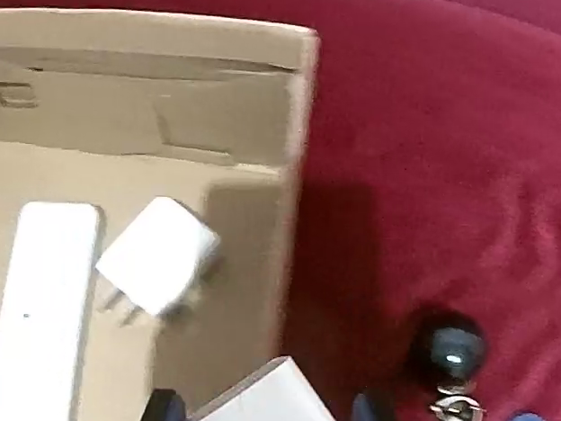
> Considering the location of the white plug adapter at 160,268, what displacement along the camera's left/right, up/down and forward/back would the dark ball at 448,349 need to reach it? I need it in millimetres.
134 millimetres left; 37 millimetres up; 20 millimetres forward
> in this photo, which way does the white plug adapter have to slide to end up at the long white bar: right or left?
left
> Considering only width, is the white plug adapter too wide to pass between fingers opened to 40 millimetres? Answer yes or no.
yes
